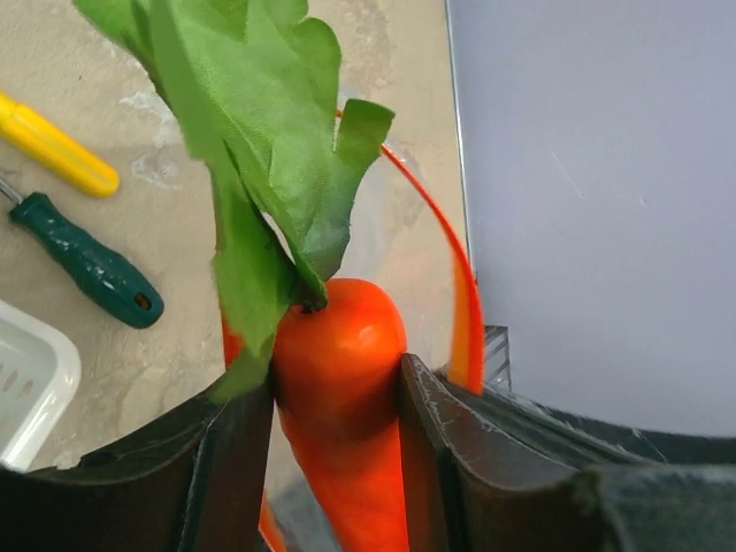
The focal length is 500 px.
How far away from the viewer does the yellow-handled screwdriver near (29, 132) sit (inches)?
roughly 8.9in

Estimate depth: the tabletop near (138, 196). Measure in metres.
roughly 0.282m

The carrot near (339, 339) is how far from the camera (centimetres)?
roughly 12.6cm

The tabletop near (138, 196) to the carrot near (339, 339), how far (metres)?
roughly 0.209m

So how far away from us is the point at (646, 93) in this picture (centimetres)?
roughly 48.6cm

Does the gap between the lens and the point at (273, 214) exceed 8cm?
yes

